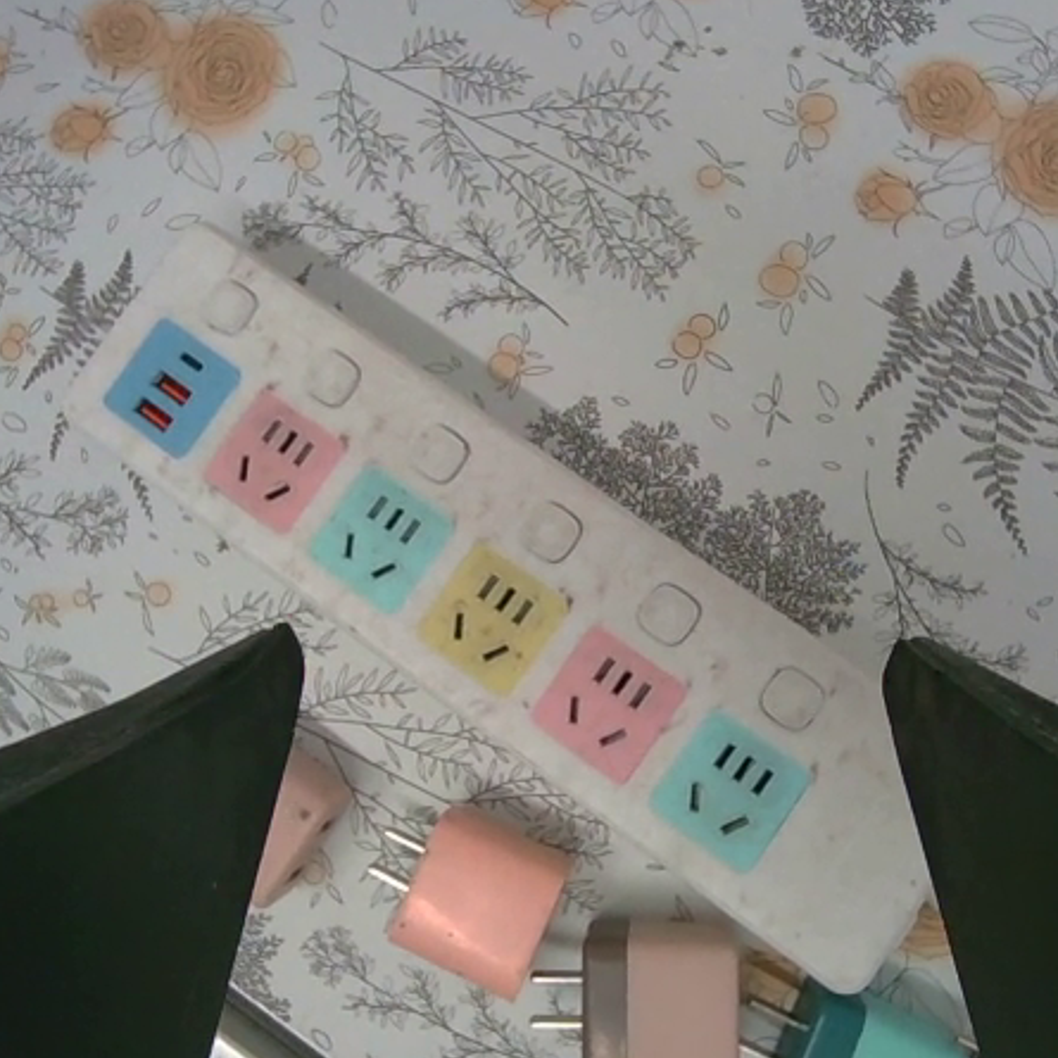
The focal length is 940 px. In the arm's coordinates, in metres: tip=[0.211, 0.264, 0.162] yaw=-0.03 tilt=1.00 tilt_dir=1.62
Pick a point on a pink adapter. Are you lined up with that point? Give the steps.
Pink adapter: pixel (315, 797)
Spot straight below the gripper: (645, 655)
Error right in the image: about -0.100 m
Error up in the image: about -0.043 m
Image right, in the arm's axes = (cos(yaw), sin(yaw)) = (cos(-0.03), sin(-0.03)) = (1.000, -0.030)
Image up, in the arm's axes = (-sin(yaw), cos(yaw)) = (0.030, 1.000)
Move = error right * image right + error up * image up = -0.100 * (1.000, -0.030) + (-0.043) * (0.030, 1.000) = (-0.101, -0.040) m
New position = tip + move = (0.211, 0.264) + (-0.101, -0.040) = (0.110, 0.224) m
Distance to move = sqrt((-0.101)^2 + (-0.040)^2) = 0.109 m
Lined up (within 0.02 m)? 0.109 >= 0.02, so no
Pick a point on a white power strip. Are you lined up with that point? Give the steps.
White power strip: pixel (662, 693)
Spot straight below the gripper: (645, 655)
Error right in the image: about 0.004 m
Error up in the image: about -0.011 m
Image right, in the arm's axes = (cos(yaw), sin(yaw)) = (cos(-0.03), sin(-0.03)) = (1.000, -0.030)
Image up, in the arm's axes = (-sin(yaw), cos(yaw)) = (0.030, 1.000)
Move = error right * image right + error up * image up = 0.004 * (1.000, -0.030) + (-0.011) * (0.030, 1.000) = (0.004, -0.011) m
New position = tip + move = (0.211, 0.264) + (0.004, -0.011) = (0.215, 0.253) m
Distance to move = sqrt(0.004^2 + (-0.011)^2) = 0.012 m
Lined up (within 0.02 m)? 0.012 < 0.02, so yes
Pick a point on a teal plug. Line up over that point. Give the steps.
Teal plug: pixel (847, 1049)
Spot straight below the gripper: (645, 655)
Error right in the image: about 0.055 m
Error up in the image: about -0.108 m
Image right, in the arm's axes = (cos(yaw), sin(yaw)) = (cos(-0.03), sin(-0.03)) = (1.000, -0.030)
Image up, in the arm's axes = (-sin(yaw), cos(yaw)) = (0.030, 1.000)
Move = error right * image right + error up * image up = 0.055 * (1.000, -0.030) + (-0.108) * (0.030, 1.000) = (0.052, -0.110) m
New position = tip + move = (0.211, 0.264) + (0.052, -0.110) = (0.263, 0.154) m
Distance to move = sqrt(0.052^2 + (-0.110)^2) = 0.122 m
Lined up already (within 0.02 m)? 0.122 >= 0.02, so no
